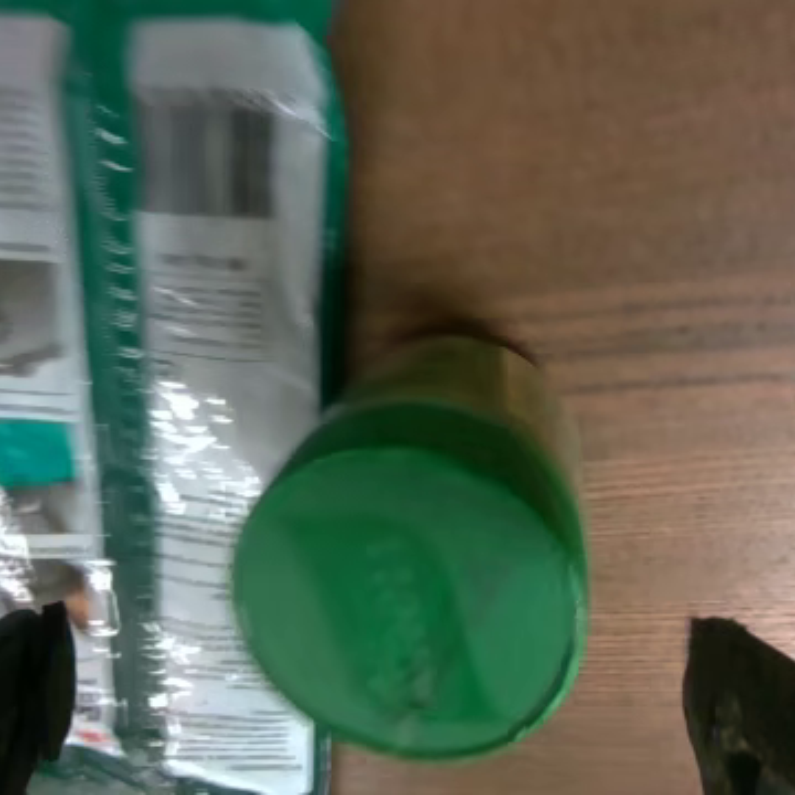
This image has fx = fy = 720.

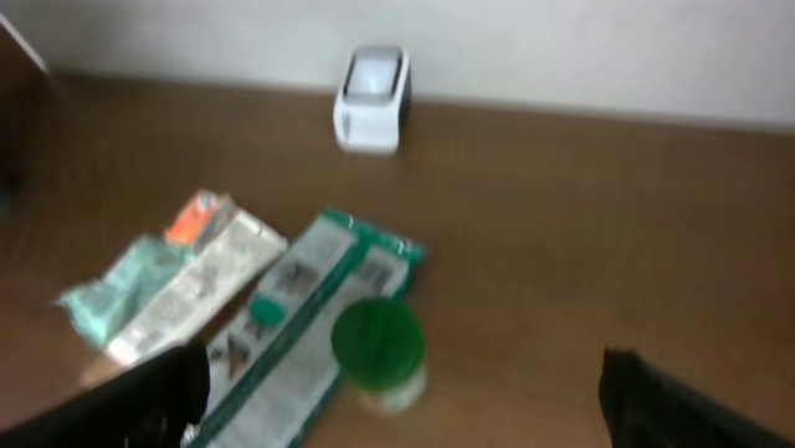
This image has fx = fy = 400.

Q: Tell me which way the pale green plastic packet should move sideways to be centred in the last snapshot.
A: Right.
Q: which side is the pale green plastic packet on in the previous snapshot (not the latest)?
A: Left.
